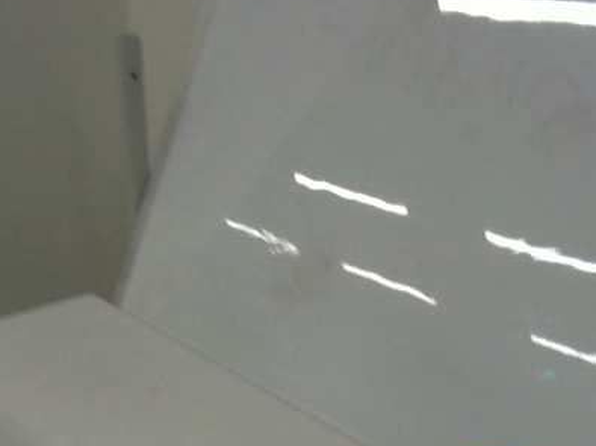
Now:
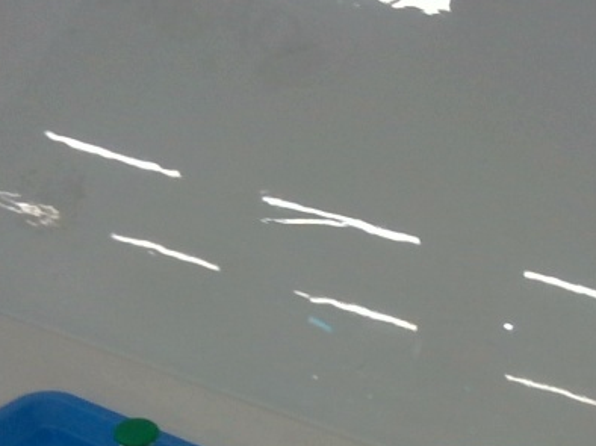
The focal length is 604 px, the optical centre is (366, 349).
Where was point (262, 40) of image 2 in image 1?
[533, 106]
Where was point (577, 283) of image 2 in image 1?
out of view
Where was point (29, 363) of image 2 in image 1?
[272, 439]
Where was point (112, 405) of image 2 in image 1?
out of view
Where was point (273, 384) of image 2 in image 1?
out of view
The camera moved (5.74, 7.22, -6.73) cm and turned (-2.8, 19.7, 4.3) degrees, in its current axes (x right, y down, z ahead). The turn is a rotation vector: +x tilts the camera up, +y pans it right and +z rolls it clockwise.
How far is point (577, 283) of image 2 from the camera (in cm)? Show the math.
Same point in image 1: out of view, so can't triangulate
Estimated depth ≈ 65.7 cm
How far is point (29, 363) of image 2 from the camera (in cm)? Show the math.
Same point in image 1: (272, 439)
Lens distortion: small
Without the rotation = (272, 439) rotated by (2.8, -19.7, -4.3) degrees = (46, 434)
Parallax in y = 434 − 363 = 71 px
Pixels from centre = 434 − 349 = 85 px
Depth = (focal length × move down − pixels from centre × move ahead) ÷ parallax = (604 × 7.22 − 85 × (-6.73)) ÷ 71 = (4360.88 − (-572.05)) ÷ 71 = 4932.93 ÷ 71 = 69.5 cm
